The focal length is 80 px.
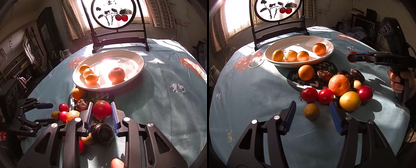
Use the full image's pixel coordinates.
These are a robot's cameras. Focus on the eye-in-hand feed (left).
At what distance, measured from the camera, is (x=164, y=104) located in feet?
0.43

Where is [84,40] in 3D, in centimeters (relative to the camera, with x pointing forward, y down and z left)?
(117.5, -75.1, 29.9)

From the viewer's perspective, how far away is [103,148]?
0.11 m

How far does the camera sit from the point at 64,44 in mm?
1377

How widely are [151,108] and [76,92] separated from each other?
0.615ft

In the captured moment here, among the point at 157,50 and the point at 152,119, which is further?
the point at 157,50

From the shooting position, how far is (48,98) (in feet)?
0.89

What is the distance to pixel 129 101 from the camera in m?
0.17

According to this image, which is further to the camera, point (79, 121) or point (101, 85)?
point (101, 85)

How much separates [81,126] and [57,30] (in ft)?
6.05

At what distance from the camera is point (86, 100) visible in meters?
0.19

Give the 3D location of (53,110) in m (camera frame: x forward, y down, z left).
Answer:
(0.217, 0.087, 0.162)

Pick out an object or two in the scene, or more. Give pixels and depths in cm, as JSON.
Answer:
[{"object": "red tomato", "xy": [102, 109], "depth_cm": 10.6}]

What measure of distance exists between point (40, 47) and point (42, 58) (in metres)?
0.30

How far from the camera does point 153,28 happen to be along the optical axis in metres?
0.65

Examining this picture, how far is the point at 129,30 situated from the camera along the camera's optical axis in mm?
373

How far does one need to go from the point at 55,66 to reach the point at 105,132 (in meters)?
2.02

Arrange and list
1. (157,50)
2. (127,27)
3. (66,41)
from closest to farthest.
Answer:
(157,50)
(127,27)
(66,41)
